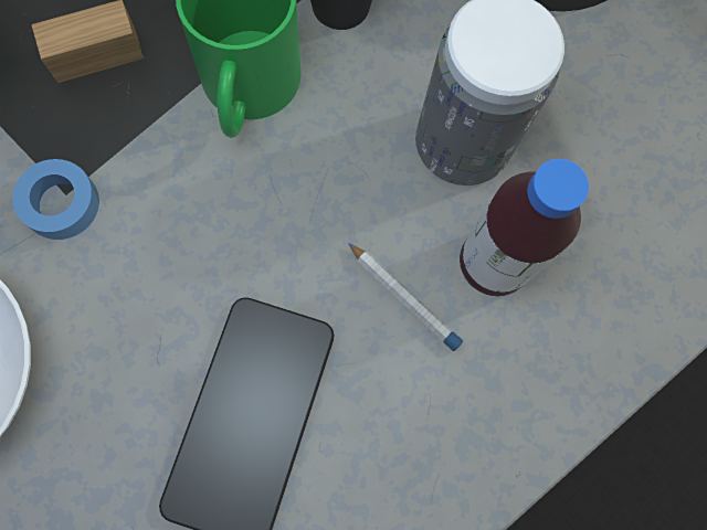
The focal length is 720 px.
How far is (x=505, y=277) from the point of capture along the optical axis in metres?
0.484

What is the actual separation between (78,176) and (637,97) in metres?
0.439

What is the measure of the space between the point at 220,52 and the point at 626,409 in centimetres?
37.6

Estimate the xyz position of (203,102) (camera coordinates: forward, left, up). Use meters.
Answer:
(0.568, 0.118, 0.128)

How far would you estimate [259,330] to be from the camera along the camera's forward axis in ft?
1.687

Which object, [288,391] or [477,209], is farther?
[477,209]

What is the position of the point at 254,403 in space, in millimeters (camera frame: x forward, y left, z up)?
(501, 69, -96)

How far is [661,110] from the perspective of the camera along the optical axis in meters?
0.581

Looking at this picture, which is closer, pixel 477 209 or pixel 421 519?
pixel 421 519

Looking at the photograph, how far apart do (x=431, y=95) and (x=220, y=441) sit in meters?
0.273

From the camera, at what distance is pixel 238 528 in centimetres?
48.0

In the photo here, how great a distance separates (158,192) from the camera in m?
0.547

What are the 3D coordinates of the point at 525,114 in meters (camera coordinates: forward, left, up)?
(0.444, -0.106, 0.093)

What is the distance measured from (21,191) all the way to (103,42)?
0.414 feet

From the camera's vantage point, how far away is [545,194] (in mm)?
389

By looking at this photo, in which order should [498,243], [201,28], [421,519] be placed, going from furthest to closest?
[201,28], [421,519], [498,243]

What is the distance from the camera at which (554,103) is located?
57.9 cm

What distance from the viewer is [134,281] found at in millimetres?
529

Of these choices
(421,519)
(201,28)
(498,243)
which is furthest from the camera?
(201,28)

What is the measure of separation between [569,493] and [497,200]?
91.8 cm

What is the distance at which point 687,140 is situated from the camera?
1.885ft

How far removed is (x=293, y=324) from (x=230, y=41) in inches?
9.29

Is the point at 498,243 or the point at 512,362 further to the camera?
the point at 512,362
